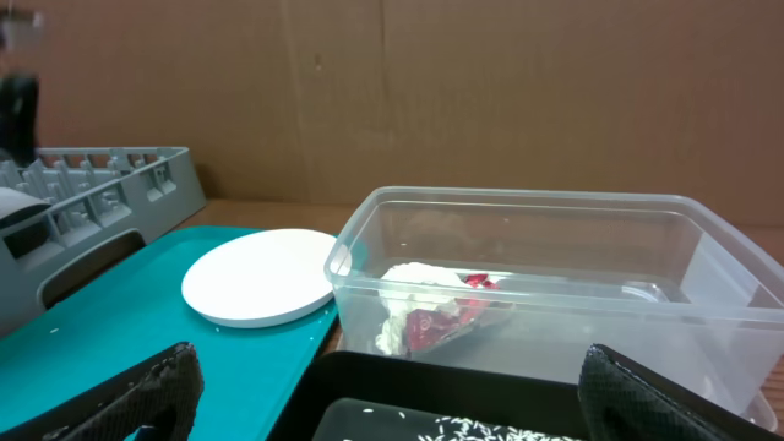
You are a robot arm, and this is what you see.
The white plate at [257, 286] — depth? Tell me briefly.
It's roughly 44.7 centimetres from the lens.

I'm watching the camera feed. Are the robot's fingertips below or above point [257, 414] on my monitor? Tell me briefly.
The robot's fingertips appear above point [257, 414] in the frame.

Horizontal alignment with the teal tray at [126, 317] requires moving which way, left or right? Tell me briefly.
Left!

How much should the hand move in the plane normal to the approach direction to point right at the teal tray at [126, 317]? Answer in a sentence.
Move the gripper 27.8 centimetres to the left and 19.6 centimetres down.

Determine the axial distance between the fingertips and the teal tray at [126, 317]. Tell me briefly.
26.1 centimetres in the pointing direction.

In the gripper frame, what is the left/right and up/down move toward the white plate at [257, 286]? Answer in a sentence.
Move the gripper 14.9 centimetres to the left and 18.3 centimetres down.

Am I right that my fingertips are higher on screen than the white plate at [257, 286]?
No.

